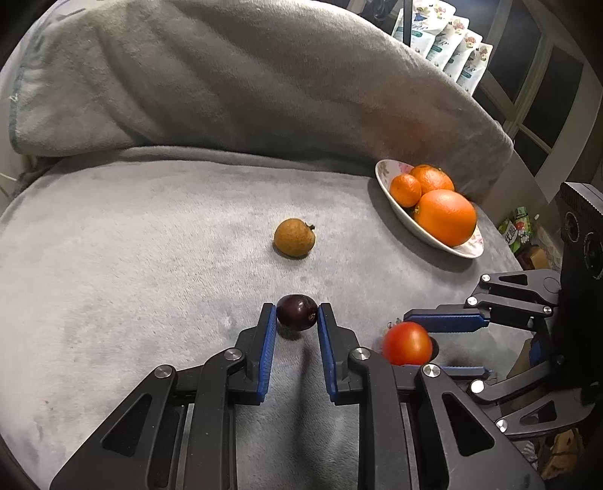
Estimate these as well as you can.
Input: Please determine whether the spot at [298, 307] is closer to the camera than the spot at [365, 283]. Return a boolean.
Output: True
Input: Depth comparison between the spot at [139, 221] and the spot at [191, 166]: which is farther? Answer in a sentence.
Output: The spot at [191, 166] is the more distant one.
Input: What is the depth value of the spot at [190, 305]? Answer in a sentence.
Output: The depth is 124 millimetres.
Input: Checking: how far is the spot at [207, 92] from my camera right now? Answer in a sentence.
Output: It's roughly 163 millimetres from the lens.
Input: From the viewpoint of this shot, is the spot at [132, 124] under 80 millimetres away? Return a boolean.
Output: False
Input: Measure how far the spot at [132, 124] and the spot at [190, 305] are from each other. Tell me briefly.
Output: Roughly 196 millimetres in a straight line.
